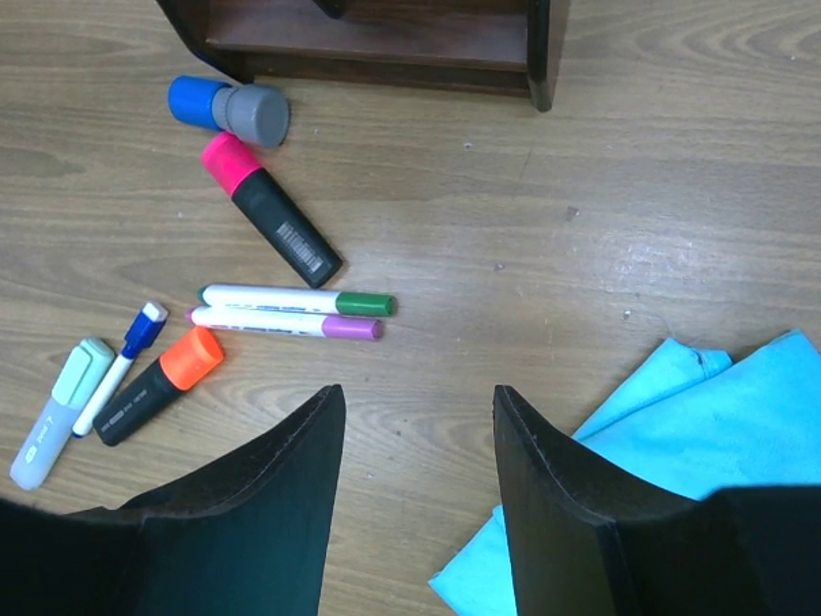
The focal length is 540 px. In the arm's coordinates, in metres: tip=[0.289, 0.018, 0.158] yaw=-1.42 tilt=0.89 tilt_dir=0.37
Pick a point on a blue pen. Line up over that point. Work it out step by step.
Blue pen: pixel (123, 352)
Where the gripper would land: (496, 360)
Error right in the image ≈ -0.236 m
Error up in the image ≈ 0.003 m
Image right, in the arm's axes = (cos(yaw), sin(yaw)) = (cos(-1.42), sin(-1.42)) = (0.150, -0.989)
Image up, in the arm's axes = (-sin(yaw), cos(yaw)) = (0.989, 0.150)
Move = error right * image right + error up * image up = -0.236 * (0.150, -0.989) + 0.003 * (0.989, 0.150) = (-0.032, 0.234) m
Target = tip + move = (0.289, 0.018) + (-0.032, 0.234) = (0.257, 0.252) m
Length of the move = sqrt((-0.032)^2 + 0.234^2) = 0.236 m
Lined up before the move (within 0.02 m)? 0.236 >= 0.02, so no
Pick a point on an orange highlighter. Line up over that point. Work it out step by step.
Orange highlighter: pixel (156, 386)
Where the gripper would land: (496, 360)
Error right in the image ≈ -0.206 m
Error up in the image ≈ -0.017 m
Image right, in the arm's axes = (cos(yaw), sin(yaw)) = (cos(-1.42), sin(-1.42)) = (0.150, -0.989)
Image up, in the arm's axes = (-sin(yaw), cos(yaw)) = (0.989, 0.150)
Move = error right * image right + error up * image up = -0.206 * (0.150, -0.989) + (-0.017) * (0.989, 0.150) = (-0.048, 0.201) m
Target = tip + move = (0.289, 0.018) + (-0.048, 0.201) = (0.241, 0.219) m
Length of the move = sqrt((-0.048)^2 + 0.201^2) = 0.207 m
Lined up before the move (within 0.02 m)? 0.207 >= 0.02, so no
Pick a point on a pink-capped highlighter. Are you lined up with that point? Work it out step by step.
Pink-capped highlighter: pixel (273, 203)
Where the gripper would land: (496, 360)
Error right in the image ≈ -0.123 m
Error up in the image ≈ 0.089 m
Image right, in the arm's axes = (cos(yaw), sin(yaw)) = (cos(-1.42), sin(-1.42)) = (0.150, -0.989)
Image up, in the arm's axes = (-sin(yaw), cos(yaw)) = (0.989, 0.150)
Move = error right * image right + error up * image up = -0.123 * (0.150, -0.989) + 0.089 * (0.989, 0.150) = (0.070, 0.135) m
Target = tip + move = (0.289, 0.018) + (0.070, 0.135) = (0.359, 0.153) m
Length of the move = sqrt(0.070^2 + 0.135^2) = 0.152 m
Lined up (within 0.02 m)? 0.152 >= 0.02, so no
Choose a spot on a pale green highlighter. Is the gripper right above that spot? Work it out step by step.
Pale green highlighter: pixel (60, 414)
Where the gripper would land: (496, 360)
Error right in the image ≈ -0.285 m
Error up in the image ≈ -0.038 m
Image right, in the arm's axes = (cos(yaw), sin(yaw)) = (cos(-1.42), sin(-1.42)) = (0.150, -0.989)
Image up, in the arm's axes = (-sin(yaw), cos(yaw)) = (0.989, 0.150)
Move = error right * image right + error up * image up = -0.285 * (0.150, -0.989) + (-0.038) * (0.989, 0.150) = (-0.080, 0.276) m
Target = tip + move = (0.289, 0.018) + (-0.080, 0.276) = (0.209, 0.294) m
Length of the move = sqrt((-0.080)^2 + 0.276^2) = 0.287 m
Lined up (within 0.02 m)? 0.287 >= 0.02, so no
